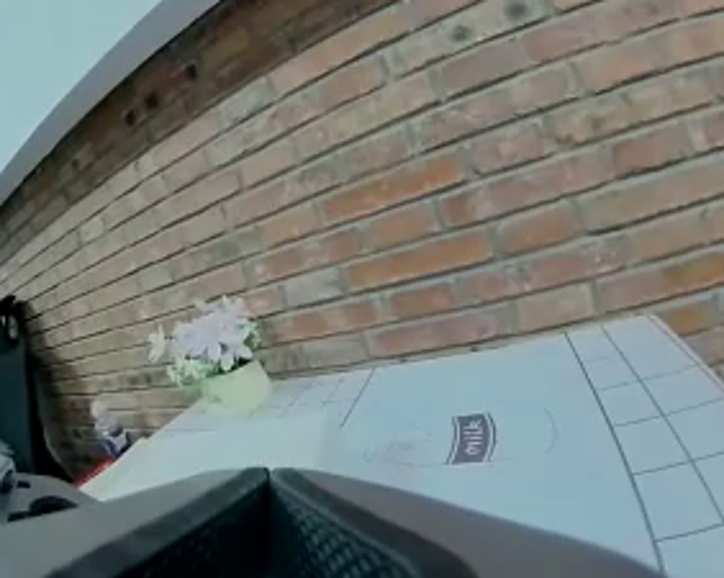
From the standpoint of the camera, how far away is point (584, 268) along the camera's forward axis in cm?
54.9

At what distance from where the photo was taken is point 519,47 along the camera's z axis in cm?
49.6

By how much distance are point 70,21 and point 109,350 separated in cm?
82.8

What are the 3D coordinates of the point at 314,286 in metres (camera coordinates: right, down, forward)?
(-0.082, -0.005, 0.679)

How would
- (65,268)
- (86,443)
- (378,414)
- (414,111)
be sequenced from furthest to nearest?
(86,443) → (65,268) → (414,111) → (378,414)

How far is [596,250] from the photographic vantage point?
538mm

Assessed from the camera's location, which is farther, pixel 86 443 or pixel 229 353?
pixel 86 443

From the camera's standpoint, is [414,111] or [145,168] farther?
[145,168]

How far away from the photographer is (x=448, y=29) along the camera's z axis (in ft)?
1.69

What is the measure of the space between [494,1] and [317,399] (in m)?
0.66

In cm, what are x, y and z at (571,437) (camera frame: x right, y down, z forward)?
(20.4, 13.9, 35.4)

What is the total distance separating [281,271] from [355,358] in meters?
0.21

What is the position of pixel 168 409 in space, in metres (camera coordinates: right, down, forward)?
(-0.488, 0.319, 0.891)

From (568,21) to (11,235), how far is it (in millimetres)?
1567

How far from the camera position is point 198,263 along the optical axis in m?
0.74

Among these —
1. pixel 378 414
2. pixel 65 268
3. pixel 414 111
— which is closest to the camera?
pixel 378 414

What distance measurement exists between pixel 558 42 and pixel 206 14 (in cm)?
59.6

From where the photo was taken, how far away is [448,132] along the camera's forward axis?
555 millimetres

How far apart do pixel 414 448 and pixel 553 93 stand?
0.49 metres

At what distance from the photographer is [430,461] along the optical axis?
15.36 inches

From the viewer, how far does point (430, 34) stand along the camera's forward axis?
1.714 feet

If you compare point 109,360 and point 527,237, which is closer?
point 527,237

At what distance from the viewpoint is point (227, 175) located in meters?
0.68
